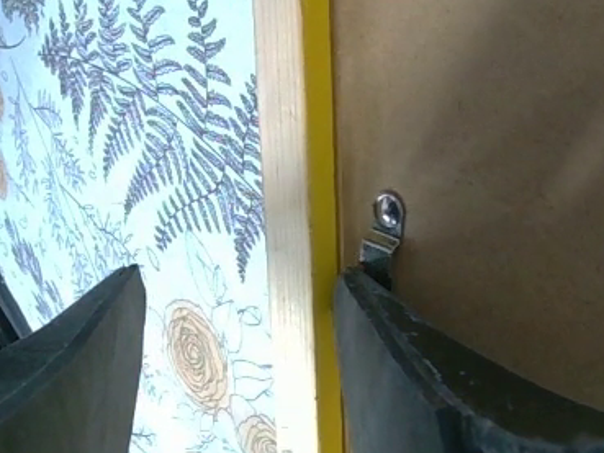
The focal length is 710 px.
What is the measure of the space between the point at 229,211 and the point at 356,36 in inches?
2.74

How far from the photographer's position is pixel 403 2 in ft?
0.45

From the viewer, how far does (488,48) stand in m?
0.12

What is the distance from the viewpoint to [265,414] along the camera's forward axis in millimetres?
209

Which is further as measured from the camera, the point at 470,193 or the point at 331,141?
the point at 331,141

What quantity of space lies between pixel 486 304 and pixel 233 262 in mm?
91

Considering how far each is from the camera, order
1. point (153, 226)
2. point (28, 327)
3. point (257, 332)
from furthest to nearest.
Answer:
point (28, 327)
point (153, 226)
point (257, 332)

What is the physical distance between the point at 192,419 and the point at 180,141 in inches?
3.86

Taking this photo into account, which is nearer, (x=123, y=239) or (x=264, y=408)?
(x=264, y=408)

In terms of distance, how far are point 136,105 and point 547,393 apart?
0.563 ft

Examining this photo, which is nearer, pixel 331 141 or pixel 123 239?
pixel 331 141

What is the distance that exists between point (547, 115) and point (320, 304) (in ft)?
0.22

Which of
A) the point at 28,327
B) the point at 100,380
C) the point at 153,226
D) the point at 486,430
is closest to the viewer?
the point at 486,430

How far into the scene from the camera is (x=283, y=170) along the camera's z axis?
161mm

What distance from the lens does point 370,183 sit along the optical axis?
15.1 cm

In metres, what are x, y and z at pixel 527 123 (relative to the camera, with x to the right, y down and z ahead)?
(0.038, -0.018, 0.123)

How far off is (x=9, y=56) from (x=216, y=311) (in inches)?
6.45

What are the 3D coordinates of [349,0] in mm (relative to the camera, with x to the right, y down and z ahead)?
(10, -47, 147)

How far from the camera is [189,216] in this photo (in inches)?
8.53

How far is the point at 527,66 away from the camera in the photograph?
121mm

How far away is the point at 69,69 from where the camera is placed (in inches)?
10.06

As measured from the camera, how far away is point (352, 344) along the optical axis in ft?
0.41

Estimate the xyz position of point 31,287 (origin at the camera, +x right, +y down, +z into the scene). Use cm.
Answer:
(-13.3, 3.0, 34.0)
